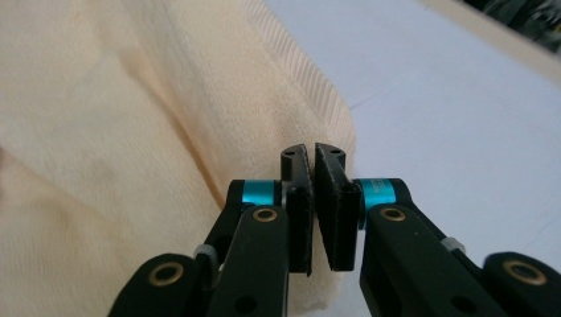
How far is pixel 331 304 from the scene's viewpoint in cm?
13.0

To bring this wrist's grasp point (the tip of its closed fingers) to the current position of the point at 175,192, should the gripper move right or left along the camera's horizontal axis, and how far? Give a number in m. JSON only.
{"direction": "left", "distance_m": 0.056}

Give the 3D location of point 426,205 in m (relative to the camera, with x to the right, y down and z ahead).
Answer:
(0.087, 0.028, 0.171)

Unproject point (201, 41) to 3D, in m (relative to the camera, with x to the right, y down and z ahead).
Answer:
(-0.044, -0.066, 0.161)

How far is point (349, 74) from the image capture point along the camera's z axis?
0.23 meters

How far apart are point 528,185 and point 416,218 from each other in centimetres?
17.2

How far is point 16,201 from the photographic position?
0.15m

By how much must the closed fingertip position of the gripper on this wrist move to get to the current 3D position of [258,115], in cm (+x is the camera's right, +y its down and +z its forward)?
(-1.9, -2.7, 2.4)

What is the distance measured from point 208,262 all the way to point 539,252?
0.19m

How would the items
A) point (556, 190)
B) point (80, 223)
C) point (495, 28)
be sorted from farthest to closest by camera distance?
1. point (495, 28)
2. point (556, 190)
3. point (80, 223)

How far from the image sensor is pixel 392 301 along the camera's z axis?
6.3cm

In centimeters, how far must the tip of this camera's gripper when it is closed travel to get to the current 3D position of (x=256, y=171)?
2.6

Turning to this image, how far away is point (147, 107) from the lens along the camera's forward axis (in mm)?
166

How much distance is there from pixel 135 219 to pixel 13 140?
0.11 metres

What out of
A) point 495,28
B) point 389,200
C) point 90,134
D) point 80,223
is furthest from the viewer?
point 495,28

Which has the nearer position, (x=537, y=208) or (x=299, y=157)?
(x=299, y=157)

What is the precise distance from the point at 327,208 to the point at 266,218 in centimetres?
2.7

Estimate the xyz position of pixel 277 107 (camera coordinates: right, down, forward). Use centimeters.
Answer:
(-0.1, -2.4, 13.9)

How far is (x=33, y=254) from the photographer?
0.444 ft

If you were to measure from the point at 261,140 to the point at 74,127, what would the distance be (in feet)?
0.38

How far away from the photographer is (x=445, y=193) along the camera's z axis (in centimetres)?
17.6

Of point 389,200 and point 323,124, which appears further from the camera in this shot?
point 323,124

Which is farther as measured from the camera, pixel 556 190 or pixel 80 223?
pixel 556 190

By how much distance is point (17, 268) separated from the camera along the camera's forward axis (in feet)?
0.46

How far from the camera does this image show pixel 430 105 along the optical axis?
0.22m

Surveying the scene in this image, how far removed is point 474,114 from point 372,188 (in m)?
0.18

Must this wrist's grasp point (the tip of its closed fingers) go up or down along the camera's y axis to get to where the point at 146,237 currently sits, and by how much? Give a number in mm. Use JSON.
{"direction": "down", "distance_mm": 25}
